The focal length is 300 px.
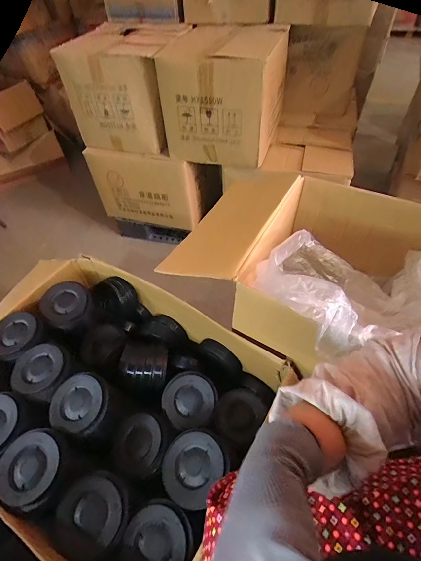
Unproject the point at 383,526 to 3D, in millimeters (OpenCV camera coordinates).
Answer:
(185, 264, 326)

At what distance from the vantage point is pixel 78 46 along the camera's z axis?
1.201m

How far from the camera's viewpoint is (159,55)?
3.847ft

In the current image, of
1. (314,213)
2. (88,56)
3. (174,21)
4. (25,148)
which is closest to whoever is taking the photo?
(314,213)

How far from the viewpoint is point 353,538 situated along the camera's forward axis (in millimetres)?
318

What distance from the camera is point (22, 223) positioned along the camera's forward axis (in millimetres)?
2114

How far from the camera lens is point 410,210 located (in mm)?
805

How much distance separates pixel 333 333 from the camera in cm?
50.0

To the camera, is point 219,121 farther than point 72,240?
No

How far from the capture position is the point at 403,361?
12.31 inches

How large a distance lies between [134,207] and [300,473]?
67.28 inches

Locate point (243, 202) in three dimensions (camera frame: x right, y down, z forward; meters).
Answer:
(0.187, -0.447, 1.739)

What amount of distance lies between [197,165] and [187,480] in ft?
4.512

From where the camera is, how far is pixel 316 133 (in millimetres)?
1784

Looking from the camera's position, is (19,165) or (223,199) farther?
(19,165)

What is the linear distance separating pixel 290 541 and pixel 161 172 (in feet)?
5.276

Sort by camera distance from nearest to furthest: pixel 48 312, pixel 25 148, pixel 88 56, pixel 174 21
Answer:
pixel 48 312 < pixel 88 56 < pixel 174 21 < pixel 25 148

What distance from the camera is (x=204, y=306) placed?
1.711 metres

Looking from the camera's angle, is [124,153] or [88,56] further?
[124,153]

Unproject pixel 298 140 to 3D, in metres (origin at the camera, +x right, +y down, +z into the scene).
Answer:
(0.498, -0.795, 1.729)

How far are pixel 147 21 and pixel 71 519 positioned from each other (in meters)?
1.944

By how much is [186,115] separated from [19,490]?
136.0 cm

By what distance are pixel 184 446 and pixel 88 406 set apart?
20.3 cm
